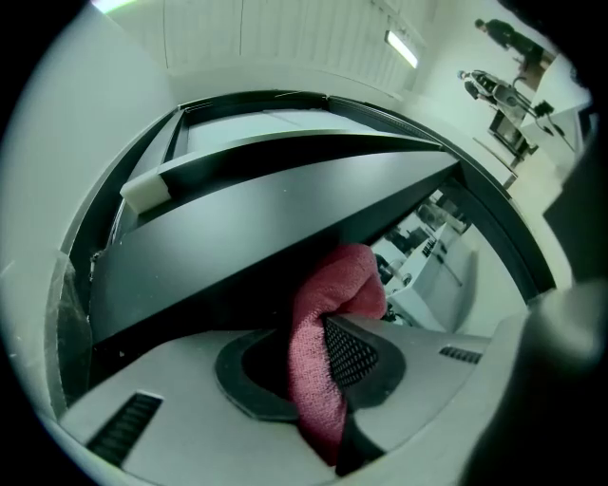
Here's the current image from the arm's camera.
[request] Distance from the surface at (328,353) to the frame bar located at (285,218)?
(A) 20.7 centimeters
(B) 9.4 centimeters
[reply] B
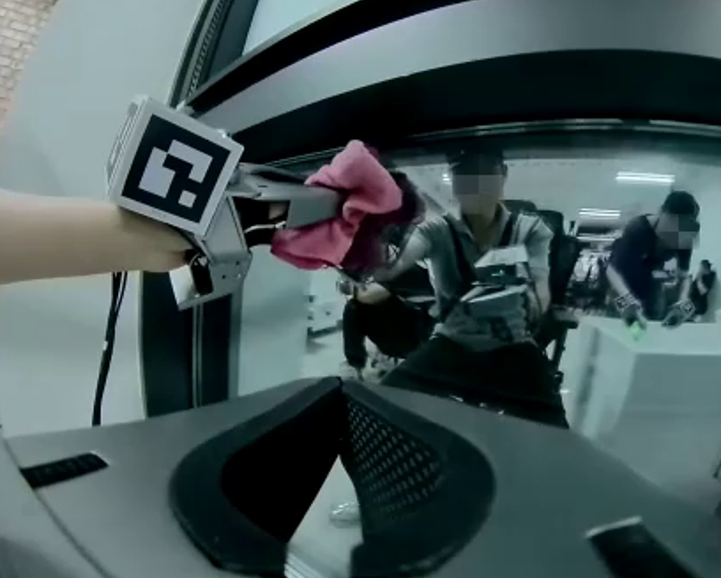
[request] Distance from the surface at (156,384) to the surface at (188,98)?
(A) 48.0 centimeters
(B) 28.6 centimeters
[reply] A
